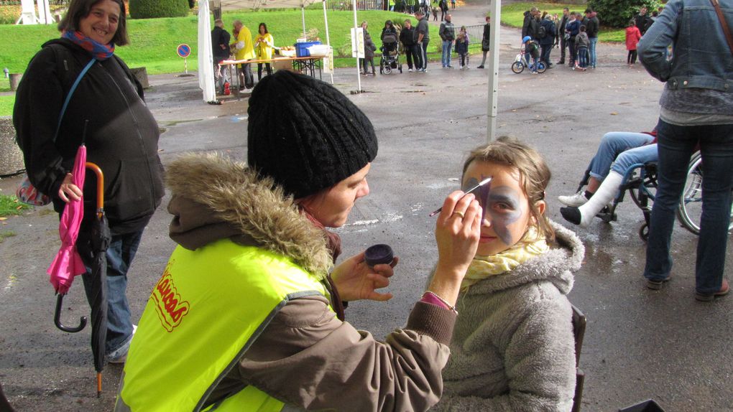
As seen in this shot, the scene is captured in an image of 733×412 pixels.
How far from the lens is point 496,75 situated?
421 centimetres

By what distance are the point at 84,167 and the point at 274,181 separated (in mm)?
1788

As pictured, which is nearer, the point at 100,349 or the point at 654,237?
the point at 100,349

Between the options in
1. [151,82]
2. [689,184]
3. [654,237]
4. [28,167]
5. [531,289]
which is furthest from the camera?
[151,82]

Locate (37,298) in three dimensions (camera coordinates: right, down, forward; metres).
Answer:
(-2.47, 0.69, 4.40)

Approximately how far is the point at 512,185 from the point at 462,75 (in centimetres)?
1768

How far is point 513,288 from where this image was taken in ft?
6.17

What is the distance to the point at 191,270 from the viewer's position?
4.69 feet

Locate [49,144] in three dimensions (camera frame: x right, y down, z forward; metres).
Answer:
(-1.54, -0.30, 2.86)

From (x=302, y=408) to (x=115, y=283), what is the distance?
2.30 meters

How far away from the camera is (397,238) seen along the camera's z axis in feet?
17.3

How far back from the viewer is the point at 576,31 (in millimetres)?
18938

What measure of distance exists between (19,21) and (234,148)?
32662mm

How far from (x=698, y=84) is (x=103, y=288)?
362 cm

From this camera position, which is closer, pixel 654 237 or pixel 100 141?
pixel 100 141

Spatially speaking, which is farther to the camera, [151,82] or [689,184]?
[151,82]

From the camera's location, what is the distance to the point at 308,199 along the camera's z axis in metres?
1.56

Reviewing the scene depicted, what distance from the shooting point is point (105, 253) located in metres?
3.01

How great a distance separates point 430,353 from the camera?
1401 mm

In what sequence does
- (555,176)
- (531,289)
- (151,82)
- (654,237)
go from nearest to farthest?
1. (531,289)
2. (654,237)
3. (555,176)
4. (151,82)

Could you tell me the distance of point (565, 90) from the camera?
14.3 metres

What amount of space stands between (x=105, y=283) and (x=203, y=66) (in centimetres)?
1141

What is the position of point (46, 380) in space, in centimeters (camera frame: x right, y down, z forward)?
(-185, 101, 339)
